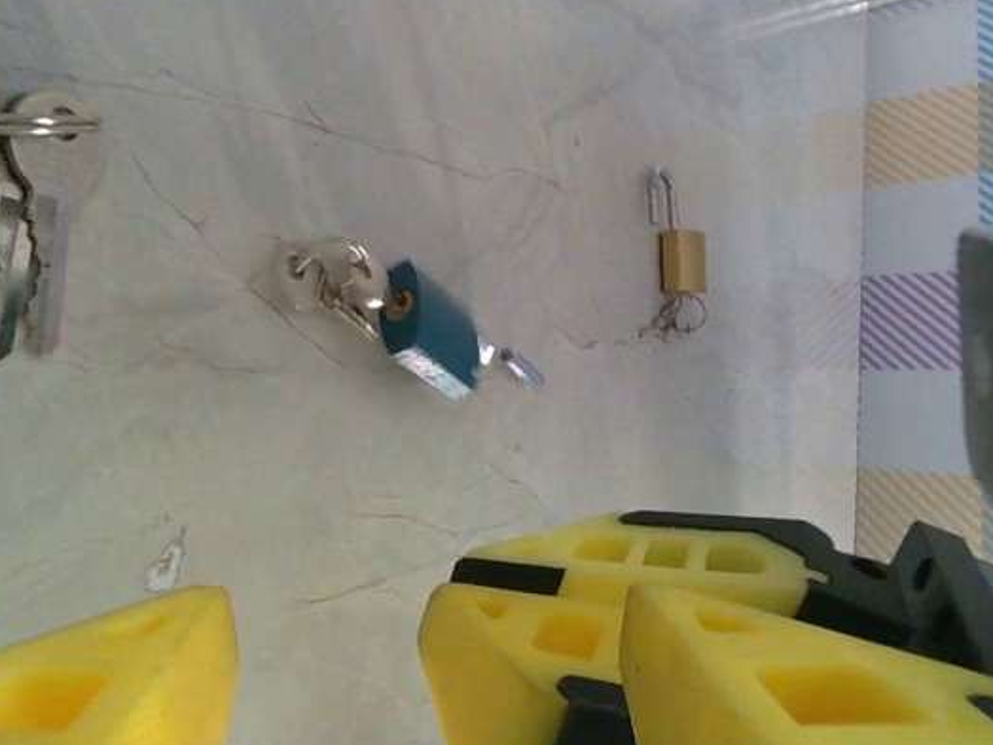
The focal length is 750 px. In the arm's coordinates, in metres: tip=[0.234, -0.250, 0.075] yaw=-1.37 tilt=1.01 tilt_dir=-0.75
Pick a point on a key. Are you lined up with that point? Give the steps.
Key: pixel (59, 171)
Where the gripper would land if lowered vertically: (163, 565)
Offset right in the picture: about -0.021 m
Offset up in the picture: about 0.063 m
Picture right, in the arm's axes = (cos(yaw), sin(yaw)) = (cos(-1.37), sin(-1.37)) = (0.199, -0.980)
Picture up, in the arm's axes = (-sin(yaw), cos(yaw)) = (0.980, 0.199)
Move = offset right * picture right + offset up * picture up = -0.021 * (0.199, -0.980) + 0.063 * (0.980, 0.199) = (0.058, 0.033) m
Target = tip + move = (0.234, -0.250) + (0.058, 0.033) = (0.292, -0.217) m
Length of the move = sqrt(0.058^2 + 0.033^2) = 0.067 m
Lined up (within 0.02 m)? 0.067 >= 0.02, so no
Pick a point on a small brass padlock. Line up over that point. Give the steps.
Small brass padlock: pixel (683, 247)
Where the gripper would land if lowered vertically: (163, 565)
Offset right in the picture: about 0.212 m
Offset up in the picture: about 0.084 m
Picture right, in the arm's axes = (cos(yaw), sin(yaw)) = (cos(-1.37), sin(-1.37)) = (0.199, -0.980)
Picture up, in the arm's axes = (-sin(yaw), cos(yaw)) = (0.980, 0.199)
Move = offset right * picture right + offset up * picture up = 0.212 * (0.199, -0.980) + 0.084 * (0.980, 0.199) = (0.125, -0.191) m
Target = tip + move = (0.234, -0.250) + (0.125, -0.191) = (0.359, -0.441) m
Length of the move = sqrt(0.125^2 + (-0.191)^2) = 0.228 m
Lined up before moving (within 0.02 m)? 0.228 >= 0.02, so no
